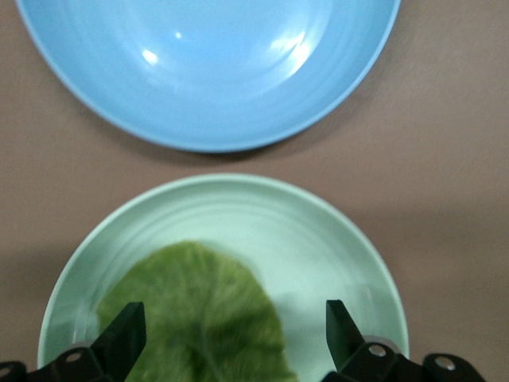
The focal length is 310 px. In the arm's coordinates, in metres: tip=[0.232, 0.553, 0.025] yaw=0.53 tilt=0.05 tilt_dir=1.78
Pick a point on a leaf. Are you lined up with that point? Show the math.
Leaf: pixel (215, 330)
Where the gripper would land: (236, 297)
Error right in the picture ≈ -0.013 m
Error up in the picture ≈ -0.018 m
Picture right, in the arm's axes = (cos(yaw), sin(yaw)) = (cos(0.53), sin(0.53)) = (0.863, 0.506)
Picture up, in the arm's axes = (-sin(yaw), cos(yaw)) = (-0.506, 0.863)
Move = error right × picture right + error up × picture up = -0.013 × (0.863, 0.506) + (-0.018) × (-0.506, 0.863) = (-0.002, -0.022) m
New position = tip + move = (0.232, 0.553) + (-0.002, -0.022) = (0.230, 0.531) m
Length of the move = √((-0.002)² + (-0.022)²) = 0.022 m
Lined up (within 0.02 m)? 0.022 ≥ 0.02, so no
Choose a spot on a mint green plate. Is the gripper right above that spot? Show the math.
Mint green plate: pixel (308, 255)
Where the gripper would land: (236, 297)
Error right in the picture ≈ 0.041 m
Error up in the picture ≈ 0.021 m
Picture right, in the arm's axes = (cos(yaw), sin(yaw)) = (cos(0.53), sin(0.53)) = (0.863, 0.506)
Picture up, in the arm's axes = (-sin(yaw), cos(yaw)) = (-0.506, 0.863)
Move = error right × picture right + error up × picture up = 0.041 × (0.863, 0.506) + 0.021 × (-0.506, 0.863) = (0.025, 0.039) m
New position = tip + move = (0.232, 0.553) + (0.025, 0.039) = (0.257, 0.592) m
Length of the move = √(0.025² + 0.039²) = 0.046 m
Lined up (within 0.02 m)? 0.046 ≥ 0.02, so no
